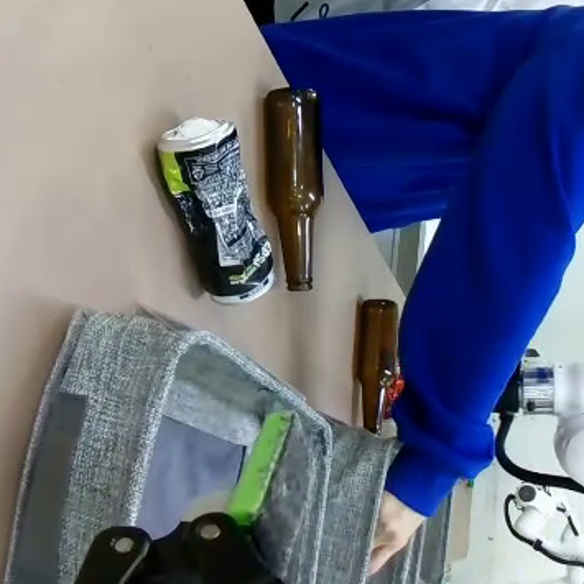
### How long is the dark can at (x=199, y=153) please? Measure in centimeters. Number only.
13.7

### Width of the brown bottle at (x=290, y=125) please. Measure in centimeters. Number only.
5.0

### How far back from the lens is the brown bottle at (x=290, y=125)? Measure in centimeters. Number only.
54.1

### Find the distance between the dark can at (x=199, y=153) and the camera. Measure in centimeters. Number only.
38.1

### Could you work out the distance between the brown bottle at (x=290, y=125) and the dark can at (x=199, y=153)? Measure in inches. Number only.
6.8

